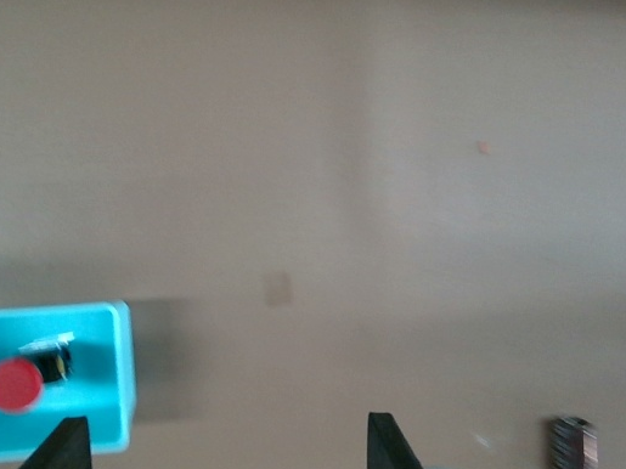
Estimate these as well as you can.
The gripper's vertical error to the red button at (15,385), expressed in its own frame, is 5.0 centimetres down.
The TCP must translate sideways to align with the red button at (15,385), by 16.4 centimetres left.
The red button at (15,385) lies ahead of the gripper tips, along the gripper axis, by 16.3 centimetres.
